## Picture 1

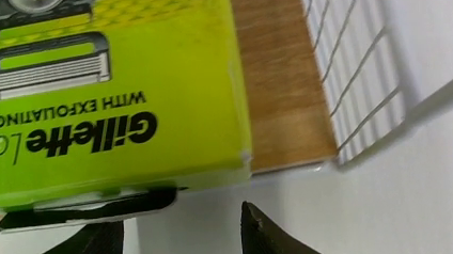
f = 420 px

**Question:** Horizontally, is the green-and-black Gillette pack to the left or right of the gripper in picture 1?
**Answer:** Left.

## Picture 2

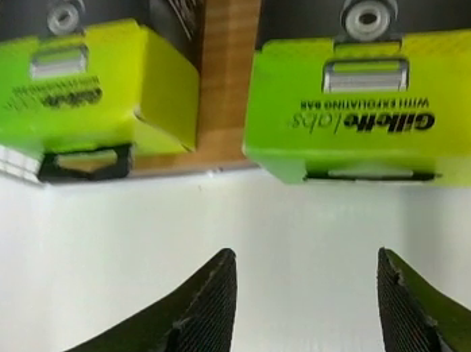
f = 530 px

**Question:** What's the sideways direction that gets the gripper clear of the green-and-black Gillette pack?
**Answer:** Left.

